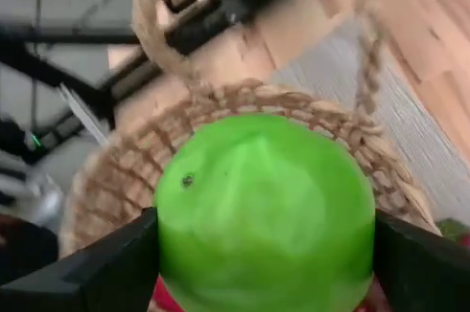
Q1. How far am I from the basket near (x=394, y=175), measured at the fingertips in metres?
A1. 0.107 meters

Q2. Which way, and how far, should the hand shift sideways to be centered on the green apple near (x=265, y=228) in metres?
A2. left 0.004 meters

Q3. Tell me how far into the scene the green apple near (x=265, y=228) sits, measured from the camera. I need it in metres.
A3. 0.079 meters

